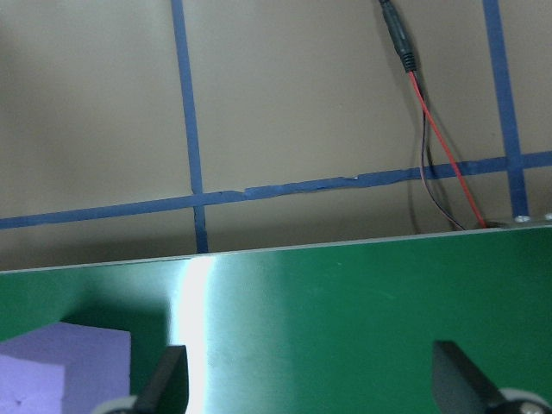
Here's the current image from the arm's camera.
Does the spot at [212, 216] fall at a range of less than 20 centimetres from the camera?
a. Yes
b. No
b
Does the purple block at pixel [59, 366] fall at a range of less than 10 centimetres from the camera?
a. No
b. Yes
a
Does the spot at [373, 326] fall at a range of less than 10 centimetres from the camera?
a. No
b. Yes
a
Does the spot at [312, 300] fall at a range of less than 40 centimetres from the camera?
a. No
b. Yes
b
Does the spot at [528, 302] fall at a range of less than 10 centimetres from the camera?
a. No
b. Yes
a
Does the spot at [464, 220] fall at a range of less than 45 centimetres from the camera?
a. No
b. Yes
b
